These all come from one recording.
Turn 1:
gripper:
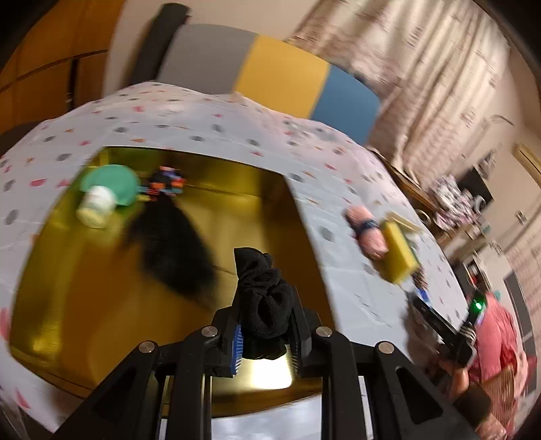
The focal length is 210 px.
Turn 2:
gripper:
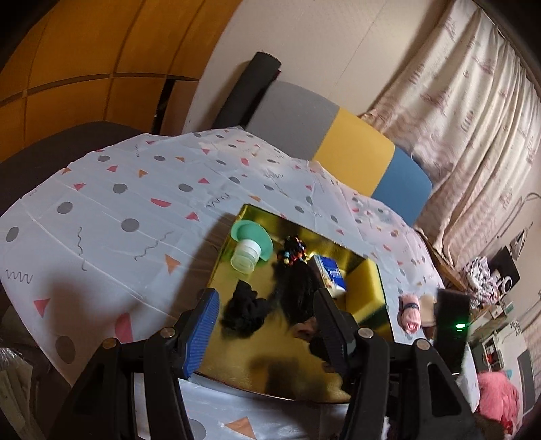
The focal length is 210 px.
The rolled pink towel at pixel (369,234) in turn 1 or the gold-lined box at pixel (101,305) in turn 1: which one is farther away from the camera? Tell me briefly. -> the rolled pink towel
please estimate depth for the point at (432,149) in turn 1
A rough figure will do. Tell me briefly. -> That's 1031 mm.
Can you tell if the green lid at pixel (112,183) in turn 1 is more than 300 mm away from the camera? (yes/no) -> No
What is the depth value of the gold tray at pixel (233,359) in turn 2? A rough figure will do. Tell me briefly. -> Depth: 195 mm.
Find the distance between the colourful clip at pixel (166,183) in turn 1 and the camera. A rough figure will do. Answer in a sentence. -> The camera is 213 mm from the colourful clip at pixel (166,183) in turn 1.
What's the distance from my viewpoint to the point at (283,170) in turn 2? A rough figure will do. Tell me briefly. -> Maybe 642 mm.
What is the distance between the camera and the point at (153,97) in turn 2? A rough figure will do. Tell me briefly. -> It's about 754 mm away.
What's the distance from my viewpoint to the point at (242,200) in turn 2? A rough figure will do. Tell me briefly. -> 433 mm, roughly.
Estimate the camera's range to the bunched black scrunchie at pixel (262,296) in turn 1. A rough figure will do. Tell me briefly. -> 95 mm.
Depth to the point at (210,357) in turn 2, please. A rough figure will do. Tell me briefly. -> Approximately 186 mm.
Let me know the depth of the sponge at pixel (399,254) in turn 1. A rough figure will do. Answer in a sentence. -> The camera is 314 mm from the sponge at pixel (399,254) in turn 1.
